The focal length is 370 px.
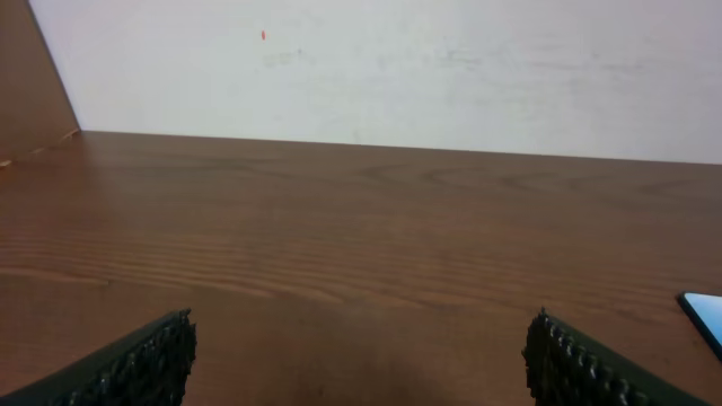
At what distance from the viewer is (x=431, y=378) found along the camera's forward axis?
0.860 ft

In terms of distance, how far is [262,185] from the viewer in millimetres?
493

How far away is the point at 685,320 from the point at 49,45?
88.2 centimetres

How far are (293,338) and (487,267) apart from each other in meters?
0.199

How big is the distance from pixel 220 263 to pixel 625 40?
609 mm

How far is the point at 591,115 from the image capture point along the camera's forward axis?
57.1 cm

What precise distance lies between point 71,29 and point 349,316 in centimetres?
61.3

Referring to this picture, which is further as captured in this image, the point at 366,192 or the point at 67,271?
the point at 366,192

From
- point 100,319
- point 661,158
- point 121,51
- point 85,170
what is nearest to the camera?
point 100,319

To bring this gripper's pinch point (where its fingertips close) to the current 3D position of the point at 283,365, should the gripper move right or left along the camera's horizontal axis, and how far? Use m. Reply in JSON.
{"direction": "left", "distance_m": 0.058}

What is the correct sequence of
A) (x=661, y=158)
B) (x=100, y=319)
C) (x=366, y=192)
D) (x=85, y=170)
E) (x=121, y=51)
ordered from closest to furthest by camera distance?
(x=100, y=319), (x=366, y=192), (x=85, y=170), (x=121, y=51), (x=661, y=158)

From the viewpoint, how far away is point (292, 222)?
42.3 cm

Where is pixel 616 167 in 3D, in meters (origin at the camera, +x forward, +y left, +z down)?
(0.573, -0.398, -0.057)

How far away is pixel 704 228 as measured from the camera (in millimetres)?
434

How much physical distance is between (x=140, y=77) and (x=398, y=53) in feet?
1.354

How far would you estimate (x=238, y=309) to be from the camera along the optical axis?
1.021 ft

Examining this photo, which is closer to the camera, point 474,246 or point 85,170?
point 474,246

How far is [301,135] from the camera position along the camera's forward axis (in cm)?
61.7

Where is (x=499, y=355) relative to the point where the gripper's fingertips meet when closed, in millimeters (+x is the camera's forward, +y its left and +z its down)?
(184, -104, 83)

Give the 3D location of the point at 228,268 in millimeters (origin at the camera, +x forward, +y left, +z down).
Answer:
(353, 131, 63)

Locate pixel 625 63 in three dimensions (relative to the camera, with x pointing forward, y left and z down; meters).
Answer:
(0.529, -0.382, -0.204)

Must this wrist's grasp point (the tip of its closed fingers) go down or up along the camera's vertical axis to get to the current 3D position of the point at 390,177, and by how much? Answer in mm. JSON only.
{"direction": "up", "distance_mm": 71}

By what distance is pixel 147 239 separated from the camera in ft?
1.277

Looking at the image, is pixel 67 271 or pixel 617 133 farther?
pixel 617 133

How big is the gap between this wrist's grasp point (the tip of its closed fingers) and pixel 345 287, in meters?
0.247

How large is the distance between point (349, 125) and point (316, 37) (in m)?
0.141

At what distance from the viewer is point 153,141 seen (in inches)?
24.07
